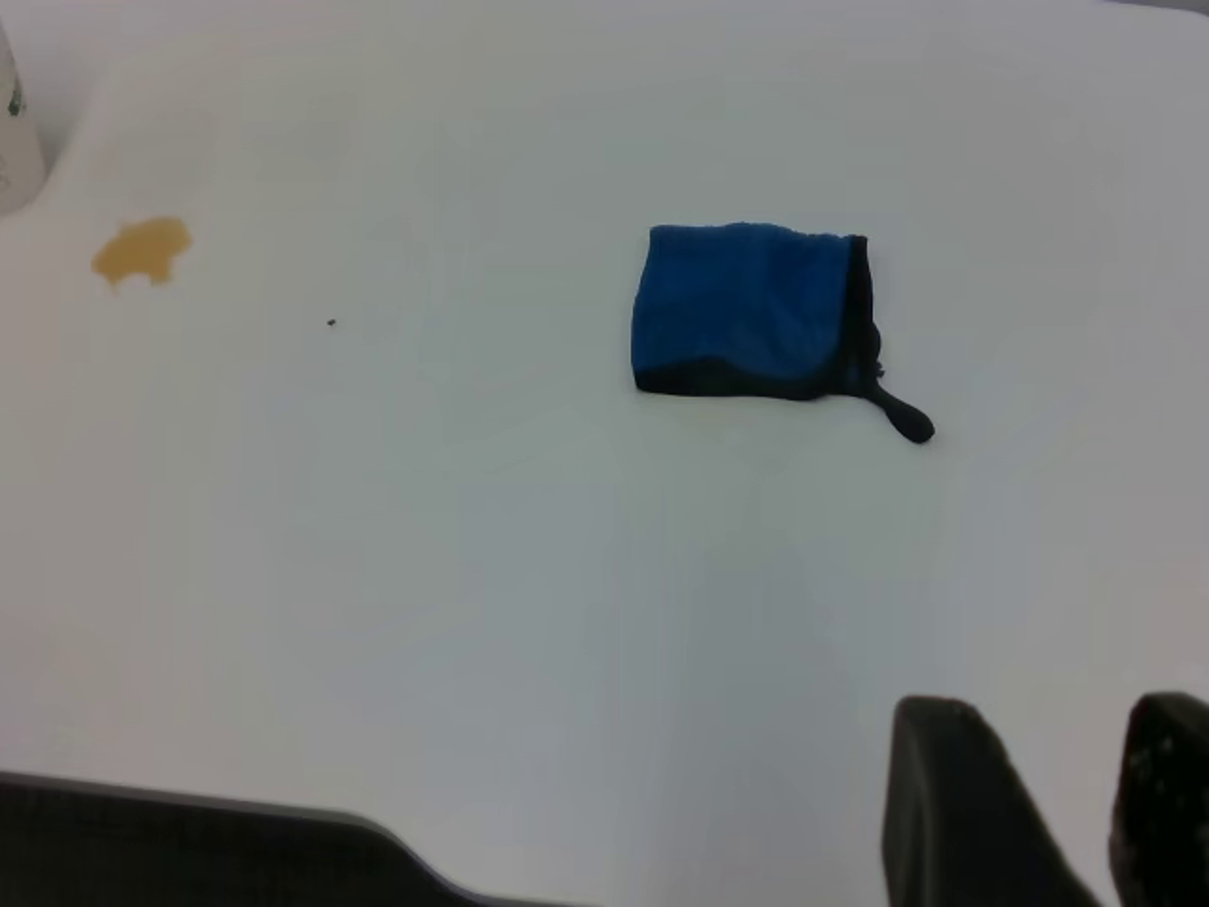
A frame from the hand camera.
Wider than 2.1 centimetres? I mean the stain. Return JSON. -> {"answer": true}
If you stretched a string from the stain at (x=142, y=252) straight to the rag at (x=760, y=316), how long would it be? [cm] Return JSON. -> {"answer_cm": 33.0}
